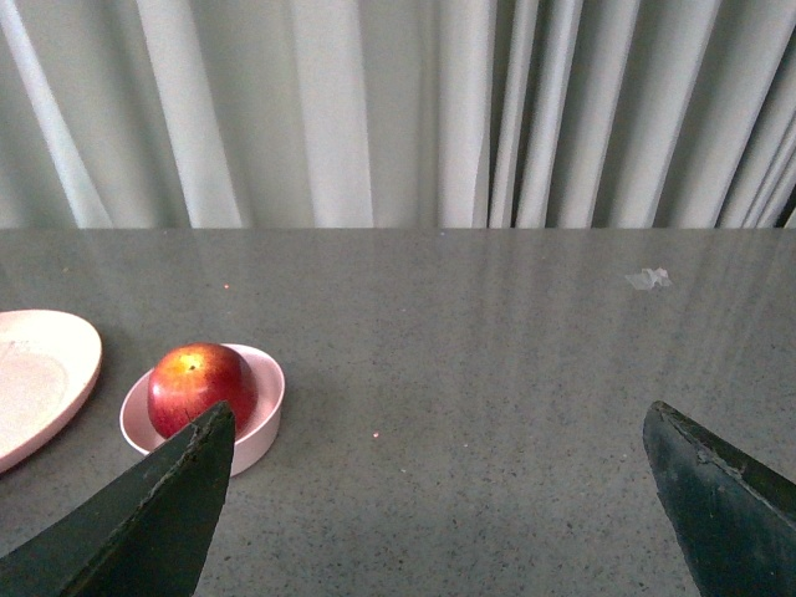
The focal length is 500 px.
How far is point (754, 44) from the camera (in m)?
0.576
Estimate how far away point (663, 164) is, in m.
0.657
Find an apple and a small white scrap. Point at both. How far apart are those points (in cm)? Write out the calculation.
Apple: at (200, 373), depth ≈ 34.9 cm
Small white scrap: at (644, 280), depth ≈ 60.7 cm
Gap in the image plane ≈ 45.0 cm
Depth gap = 60.7 - 34.9 = 25.8 cm
Straight-line distance = sqrt(gap in the image plane^2 + depth gap^2) = sqrt(45.0^2 + 25.8^2) = 51.9 cm
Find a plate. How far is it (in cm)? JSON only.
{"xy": [51, 348], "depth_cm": 48.9}
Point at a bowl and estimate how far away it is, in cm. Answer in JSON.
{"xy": [258, 434], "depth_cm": 36.0}
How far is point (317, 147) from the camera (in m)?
0.673
